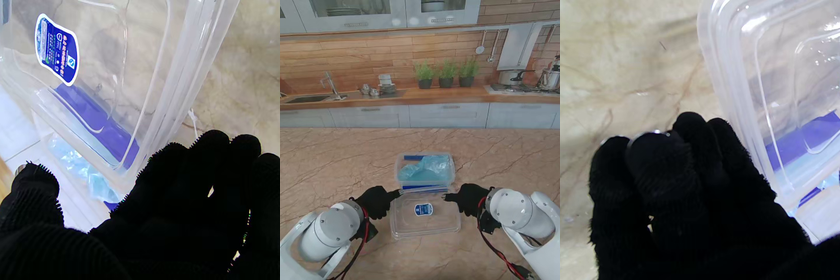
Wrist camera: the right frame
<question>Depth to the point at (807, 211), please. No need to be exact.</question>
<answer>53 cm</answer>
<question>Check which of the point at (587, 78) and the point at (570, 181) is farther from the camera.</question>
<answer>The point at (570, 181)</answer>
<question>Please report the distance between the lens and the point at (676, 90). No need to be exact.</question>
<answer>17 cm</answer>
<question>Taking the point at (683, 52) as the closer one, how much farther is the point at (561, 221)? No need to be exact.</question>
<answer>3 cm</answer>
<question>From where this photo was taken, how far away is the point at (566, 208)? No need to be exact.</question>
<answer>18 cm</answer>
<question>If I drew a straight line from the point at (676, 90) to the point at (587, 78), how long would it be? No need to be exact.</question>
<answer>6 cm</answer>
<question>Judging from the image, how far is the point at (683, 52) from the point at (570, 181)? No need to be exact.</question>
<answer>12 cm</answer>
